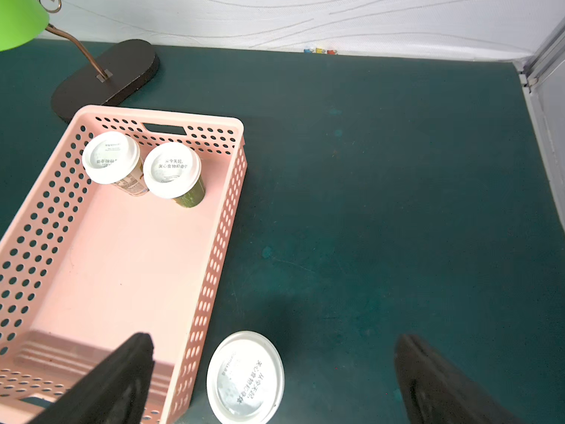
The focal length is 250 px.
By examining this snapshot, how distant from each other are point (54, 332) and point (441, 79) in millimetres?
707

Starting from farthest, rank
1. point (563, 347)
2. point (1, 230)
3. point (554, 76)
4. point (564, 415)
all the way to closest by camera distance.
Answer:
point (554, 76) → point (1, 230) → point (563, 347) → point (564, 415)

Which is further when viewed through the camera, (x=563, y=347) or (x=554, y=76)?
(x=554, y=76)

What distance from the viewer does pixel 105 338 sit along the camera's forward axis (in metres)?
0.316

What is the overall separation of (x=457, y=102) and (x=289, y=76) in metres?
0.296

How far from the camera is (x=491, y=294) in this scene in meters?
0.324

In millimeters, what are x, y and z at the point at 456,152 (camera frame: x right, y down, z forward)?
(268, -86, 404)

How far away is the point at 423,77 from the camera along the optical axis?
46.7 centimetres

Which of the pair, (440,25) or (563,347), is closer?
(563,347)

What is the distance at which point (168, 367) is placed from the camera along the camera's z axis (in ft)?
0.985

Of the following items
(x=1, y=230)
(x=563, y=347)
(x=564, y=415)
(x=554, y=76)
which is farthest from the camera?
(x=554, y=76)

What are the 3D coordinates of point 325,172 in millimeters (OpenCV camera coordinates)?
(66, -58, 397)

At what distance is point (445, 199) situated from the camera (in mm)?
374

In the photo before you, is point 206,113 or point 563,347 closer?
point 563,347

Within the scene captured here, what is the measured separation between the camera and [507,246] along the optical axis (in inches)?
13.62

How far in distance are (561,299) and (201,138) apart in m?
0.494

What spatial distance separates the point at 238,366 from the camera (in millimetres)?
235

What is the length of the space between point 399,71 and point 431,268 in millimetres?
342

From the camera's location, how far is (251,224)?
36.9 cm

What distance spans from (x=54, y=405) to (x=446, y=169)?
0.461 metres

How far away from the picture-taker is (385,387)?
290 mm

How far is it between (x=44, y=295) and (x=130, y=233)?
0.129 meters

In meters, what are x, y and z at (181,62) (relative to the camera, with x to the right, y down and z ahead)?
(-0.214, -0.295, 0.515)
